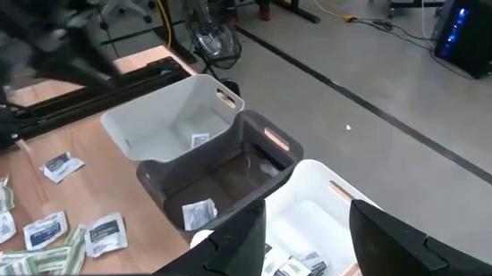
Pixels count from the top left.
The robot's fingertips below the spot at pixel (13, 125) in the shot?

Yep.

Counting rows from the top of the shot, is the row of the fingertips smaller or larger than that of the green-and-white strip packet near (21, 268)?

The row number is smaller for the fingertips.

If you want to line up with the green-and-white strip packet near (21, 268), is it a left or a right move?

Hmm, left.

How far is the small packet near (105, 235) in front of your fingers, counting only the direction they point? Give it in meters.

0.23 meters ahead.

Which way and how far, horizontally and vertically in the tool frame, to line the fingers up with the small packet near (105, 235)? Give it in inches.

To center the small packet near (105, 235) on the tool axis, the gripper moves 10 inches to the left and 7 inches down.

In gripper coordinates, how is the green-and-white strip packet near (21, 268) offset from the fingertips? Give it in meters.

The gripper should go 0.33 meters to the left, 0.19 meters down and 0.19 meters forward.

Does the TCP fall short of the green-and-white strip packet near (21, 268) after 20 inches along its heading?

nope

